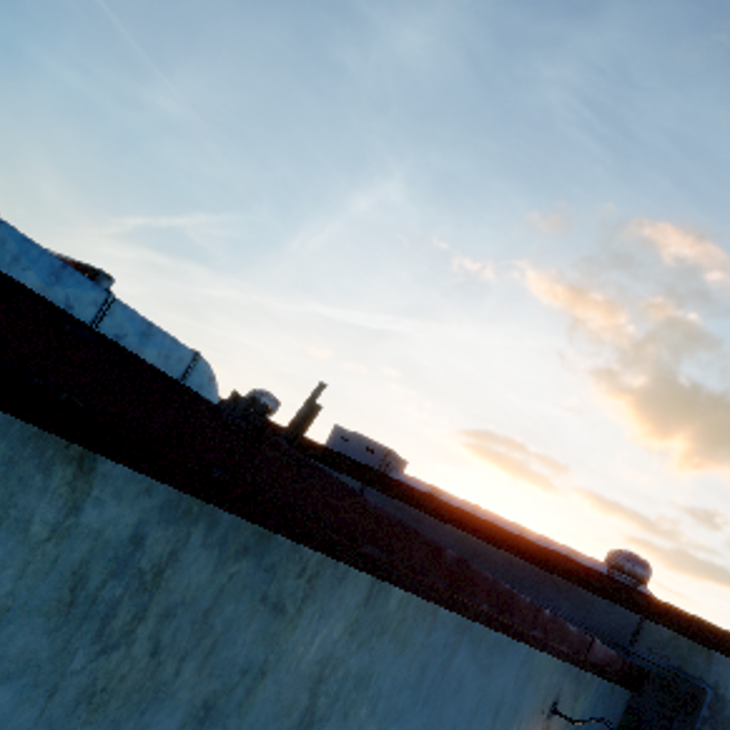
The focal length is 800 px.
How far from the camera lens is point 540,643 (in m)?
5.49

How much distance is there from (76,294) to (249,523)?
3342 mm

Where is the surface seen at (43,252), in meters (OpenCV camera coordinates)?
(-2.05, -0.71, 5.21)

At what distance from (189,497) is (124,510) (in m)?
0.24

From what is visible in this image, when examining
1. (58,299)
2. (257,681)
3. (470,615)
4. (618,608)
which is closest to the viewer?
(257,681)

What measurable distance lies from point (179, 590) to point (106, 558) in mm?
351

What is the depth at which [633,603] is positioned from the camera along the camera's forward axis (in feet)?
30.3

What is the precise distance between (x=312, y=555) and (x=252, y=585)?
1.03ft

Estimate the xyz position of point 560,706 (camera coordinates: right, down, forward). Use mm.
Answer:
(1642, 2863, 6632)

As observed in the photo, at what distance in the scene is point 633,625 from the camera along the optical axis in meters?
9.21

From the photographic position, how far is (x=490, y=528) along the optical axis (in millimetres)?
10383

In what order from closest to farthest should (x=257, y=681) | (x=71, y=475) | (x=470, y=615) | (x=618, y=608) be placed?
1. (x=71, y=475)
2. (x=257, y=681)
3. (x=470, y=615)
4. (x=618, y=608)

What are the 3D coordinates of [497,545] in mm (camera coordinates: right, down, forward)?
(1726, 2349, 10277)

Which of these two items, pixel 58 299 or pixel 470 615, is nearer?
pixel 470 615

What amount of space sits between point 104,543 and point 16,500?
33cm

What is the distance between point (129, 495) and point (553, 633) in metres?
4.13

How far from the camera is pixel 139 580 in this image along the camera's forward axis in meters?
2.38

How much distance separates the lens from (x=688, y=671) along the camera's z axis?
28.8ft

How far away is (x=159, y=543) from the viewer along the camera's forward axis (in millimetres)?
2403

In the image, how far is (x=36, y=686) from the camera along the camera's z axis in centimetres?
219

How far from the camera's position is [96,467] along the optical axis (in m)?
2.14

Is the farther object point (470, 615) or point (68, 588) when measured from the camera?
point (470, 615)
